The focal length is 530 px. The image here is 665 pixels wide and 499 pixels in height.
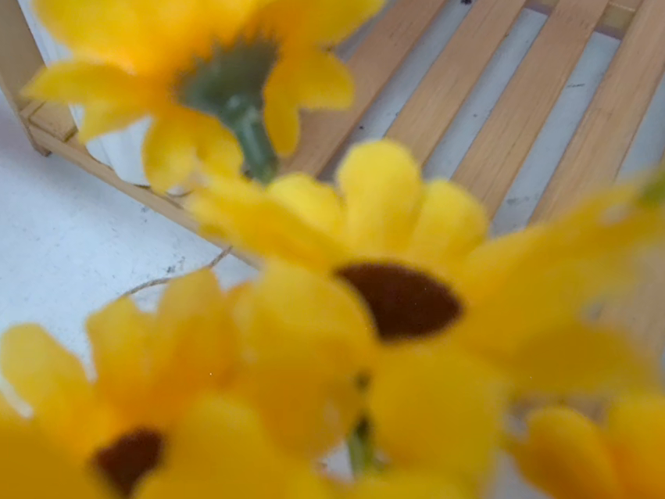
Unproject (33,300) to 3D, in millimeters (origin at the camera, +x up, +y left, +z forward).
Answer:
(-18, 116, 188)

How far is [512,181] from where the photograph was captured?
210mm

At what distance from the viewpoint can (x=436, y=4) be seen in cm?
26.7

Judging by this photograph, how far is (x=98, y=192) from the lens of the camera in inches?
8.57

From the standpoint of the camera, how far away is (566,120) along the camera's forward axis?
247 millimetres

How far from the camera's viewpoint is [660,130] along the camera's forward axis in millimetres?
246

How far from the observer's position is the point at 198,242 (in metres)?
0.208

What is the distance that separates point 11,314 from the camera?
0.184m

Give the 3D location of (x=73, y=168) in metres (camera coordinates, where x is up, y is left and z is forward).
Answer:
(0.033, 0.115, 0.224)

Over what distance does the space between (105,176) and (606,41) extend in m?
0.232

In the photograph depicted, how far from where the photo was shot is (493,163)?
0.699ft

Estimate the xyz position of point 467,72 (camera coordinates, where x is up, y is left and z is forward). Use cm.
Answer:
(6.6, -5.3, 24.0)

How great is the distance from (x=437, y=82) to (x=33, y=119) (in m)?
0.169

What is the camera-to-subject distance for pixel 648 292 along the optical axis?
186 mm
